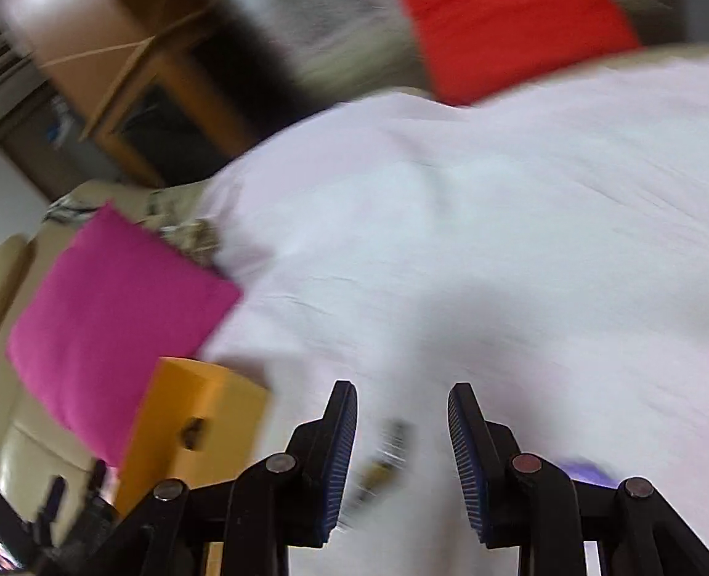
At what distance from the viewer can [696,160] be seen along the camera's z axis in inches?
8.98

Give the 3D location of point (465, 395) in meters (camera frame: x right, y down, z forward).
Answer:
(0.032, 0.032, 0.105)

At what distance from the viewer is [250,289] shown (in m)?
0.579

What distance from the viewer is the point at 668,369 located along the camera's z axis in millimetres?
171

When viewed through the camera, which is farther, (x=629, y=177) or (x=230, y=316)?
(x=230, y=316)

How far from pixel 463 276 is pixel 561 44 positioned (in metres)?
0.496

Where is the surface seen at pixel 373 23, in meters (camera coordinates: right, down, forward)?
(0.026, -0.627, 0.738)

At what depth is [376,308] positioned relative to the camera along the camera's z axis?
0.368m

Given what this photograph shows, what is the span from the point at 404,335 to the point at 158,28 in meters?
0.882

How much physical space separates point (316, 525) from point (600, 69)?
0.623 metres

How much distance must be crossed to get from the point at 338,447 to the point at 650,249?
273 mm

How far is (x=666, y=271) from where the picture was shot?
0.204m

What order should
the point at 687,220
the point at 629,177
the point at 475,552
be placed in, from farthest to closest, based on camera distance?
the point at 629,177, the point at 687,220, the point at 475,552

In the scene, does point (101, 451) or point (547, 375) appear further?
point (101, 451)

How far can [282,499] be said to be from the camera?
71mm

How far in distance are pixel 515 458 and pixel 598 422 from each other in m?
0.166

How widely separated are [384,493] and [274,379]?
0.185 metres

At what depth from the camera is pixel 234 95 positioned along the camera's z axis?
826mm

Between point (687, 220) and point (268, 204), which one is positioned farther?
point (268, 204)

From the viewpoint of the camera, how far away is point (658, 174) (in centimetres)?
25.0

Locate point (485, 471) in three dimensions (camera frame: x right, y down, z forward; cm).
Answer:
(2.8, 4.1, 7.3)

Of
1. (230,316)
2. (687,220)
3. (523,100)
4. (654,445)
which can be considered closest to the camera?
(654,445)

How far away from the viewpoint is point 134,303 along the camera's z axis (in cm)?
51.6
